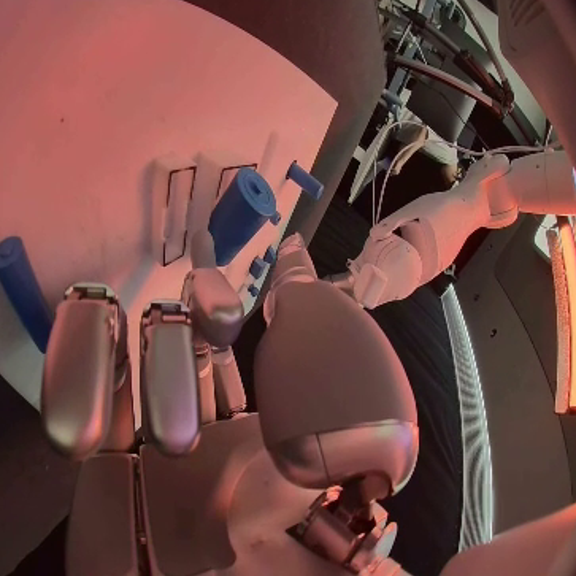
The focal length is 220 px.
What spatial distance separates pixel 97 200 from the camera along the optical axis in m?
0.066

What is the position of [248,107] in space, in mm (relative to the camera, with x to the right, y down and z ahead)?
(-23, -99, 124)

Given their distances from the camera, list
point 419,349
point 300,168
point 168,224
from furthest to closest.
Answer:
point 419,349 > point 300,168 > point 168,224

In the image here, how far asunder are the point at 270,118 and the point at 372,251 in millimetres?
249

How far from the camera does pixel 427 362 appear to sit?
1.638 metres

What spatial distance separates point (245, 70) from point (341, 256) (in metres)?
1.813

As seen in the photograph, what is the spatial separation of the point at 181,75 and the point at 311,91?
0.518 ft

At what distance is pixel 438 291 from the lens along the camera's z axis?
274.8 cm

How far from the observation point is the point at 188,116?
0.089 metres

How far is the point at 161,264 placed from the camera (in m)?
0.119

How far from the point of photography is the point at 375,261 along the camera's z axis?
1.086ft

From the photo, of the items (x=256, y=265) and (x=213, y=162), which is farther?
(x=256, y=265)

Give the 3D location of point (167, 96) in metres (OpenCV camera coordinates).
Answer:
(-0.052, -0.072, 0.072)

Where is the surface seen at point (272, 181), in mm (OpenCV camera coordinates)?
(-14, -87, 209)

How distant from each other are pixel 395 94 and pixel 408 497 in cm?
174.8

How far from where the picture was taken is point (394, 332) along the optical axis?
1609mm

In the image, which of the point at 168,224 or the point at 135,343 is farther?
the point at 135,343

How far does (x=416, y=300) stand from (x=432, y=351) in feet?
1.721

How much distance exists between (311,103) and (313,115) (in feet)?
0.054

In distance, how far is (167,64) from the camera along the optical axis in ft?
0.206

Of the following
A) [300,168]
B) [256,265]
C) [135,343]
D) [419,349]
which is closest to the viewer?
[135,343]

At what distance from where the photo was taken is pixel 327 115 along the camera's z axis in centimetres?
25.5
